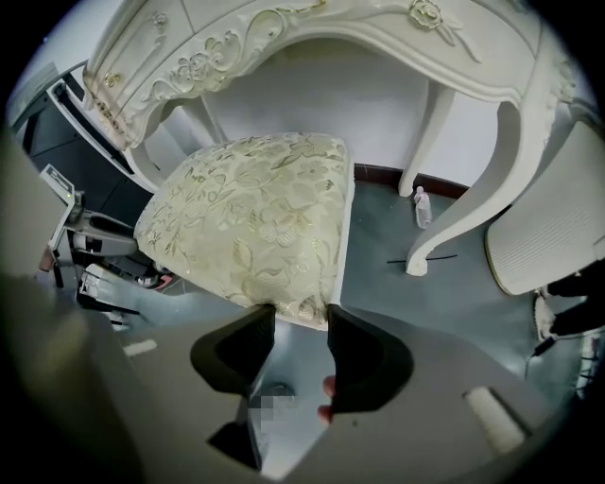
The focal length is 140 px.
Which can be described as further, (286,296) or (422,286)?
(422,286)

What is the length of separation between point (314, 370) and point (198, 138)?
1235 mm

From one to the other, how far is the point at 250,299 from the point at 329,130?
2.157 feet

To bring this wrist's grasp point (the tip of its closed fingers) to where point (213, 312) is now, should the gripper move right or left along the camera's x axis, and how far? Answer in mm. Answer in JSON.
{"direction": "left", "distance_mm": 357}

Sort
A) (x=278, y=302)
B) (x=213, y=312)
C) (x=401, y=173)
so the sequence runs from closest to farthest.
(x=278, y=302) < (x=213, y=312) < (x=401, y=173)

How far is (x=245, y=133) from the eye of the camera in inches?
23.27

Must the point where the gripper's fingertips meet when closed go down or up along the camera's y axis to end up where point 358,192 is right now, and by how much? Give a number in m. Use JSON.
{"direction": "up", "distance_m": 0.274}

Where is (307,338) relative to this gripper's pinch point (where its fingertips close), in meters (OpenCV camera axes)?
(0.028, 0.278, 0.305)

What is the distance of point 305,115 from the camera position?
1.544ft

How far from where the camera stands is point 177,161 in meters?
0.553

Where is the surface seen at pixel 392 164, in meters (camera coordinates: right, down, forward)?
(0.420, -0.340, 0.549)

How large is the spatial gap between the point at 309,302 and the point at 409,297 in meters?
0.526

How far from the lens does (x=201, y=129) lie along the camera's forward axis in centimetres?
49.3

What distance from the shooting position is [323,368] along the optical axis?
14.35 inches

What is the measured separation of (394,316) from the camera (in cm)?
40.3

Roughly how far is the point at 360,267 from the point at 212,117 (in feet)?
3.104

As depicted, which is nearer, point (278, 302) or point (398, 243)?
point (278, 302)

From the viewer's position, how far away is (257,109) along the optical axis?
472 mm

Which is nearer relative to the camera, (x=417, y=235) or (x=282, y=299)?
(x=282, y=299)

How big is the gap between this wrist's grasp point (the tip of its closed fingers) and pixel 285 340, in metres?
0.432

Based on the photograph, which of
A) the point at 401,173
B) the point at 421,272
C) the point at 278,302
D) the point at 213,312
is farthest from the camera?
the point at 401,173

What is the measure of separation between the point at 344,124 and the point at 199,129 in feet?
2.153

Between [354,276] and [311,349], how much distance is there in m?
0.291

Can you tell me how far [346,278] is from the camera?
1.622 feet

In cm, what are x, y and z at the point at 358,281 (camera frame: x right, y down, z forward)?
(20.6, 15.6, 48.2)

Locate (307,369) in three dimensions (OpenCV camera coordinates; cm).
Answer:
(2.1, 42.8, 37.0)

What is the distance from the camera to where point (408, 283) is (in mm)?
439
